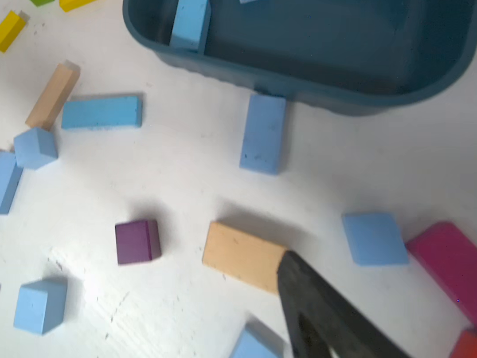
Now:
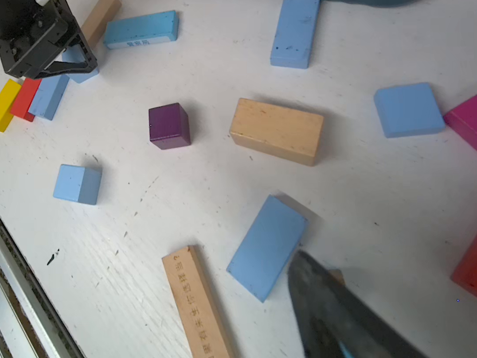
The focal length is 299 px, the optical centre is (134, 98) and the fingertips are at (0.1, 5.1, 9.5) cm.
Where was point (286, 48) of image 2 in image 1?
[255, 157]
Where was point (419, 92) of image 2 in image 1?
[382, 222]
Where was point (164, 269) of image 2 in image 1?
out of view
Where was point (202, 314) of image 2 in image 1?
out of view
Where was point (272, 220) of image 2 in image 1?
out of view
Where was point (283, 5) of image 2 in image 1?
[251, 103]
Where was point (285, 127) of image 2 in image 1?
[256, 261]
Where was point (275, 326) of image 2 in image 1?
out of view
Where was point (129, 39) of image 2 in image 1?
[90, 125]
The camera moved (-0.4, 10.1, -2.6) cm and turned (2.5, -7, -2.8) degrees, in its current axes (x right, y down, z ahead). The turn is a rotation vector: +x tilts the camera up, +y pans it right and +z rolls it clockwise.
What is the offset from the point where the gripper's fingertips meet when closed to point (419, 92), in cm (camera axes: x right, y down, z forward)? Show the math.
In image 1: (382, 222)
Lens distortion: small
With the camera's turn undone = (382, 222) rotated by (-2.5, 7, 2.8) degrees = (450, 269)
Disparity in y = 269 − 92 = 177 px
Pixels from centre = 269 − 98 = 171 px
Depth = (focal length × move down − pixels from centre × move ahead) / disparity = (299 × 10.1 − 171 × (-2.6)) / 177 = (3019.9 − (-444.6)) / 177 = 3464.5 / 177 = 19.6 cm
Right of the camera = (x − centre x) × depth / focal length = (419 − 134) × 19.6 / 299 = 18.7 cm
Down from the camera = (y − centre y) × depth / focal length = (92 − 98) × 19.6 / 299 = -0.4 cm
From the fingertips = (right, down, depth) − fingertips = (18.7, -0.4, 19.6) − (0.1, 5.1, 9.5) = (18.6, -5.5, 10.1) cm
Is that point where the fingertips would close? no
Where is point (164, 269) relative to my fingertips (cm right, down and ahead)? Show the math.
In image 1: out of view, so can't triangulate
Depth by eye ≈ 23.2 cm
Right of the camera ≈ 2.3 cm
Down from the camera ≈ 12.4 cm
From the fingertips = (right, down, depth) − fingertips = (2.3, 12.4, 23.2) − (0.1, 5.1, 9.5) = (2.2, 7.3, 13.7) cm
Is that point where the fingertips would close? no
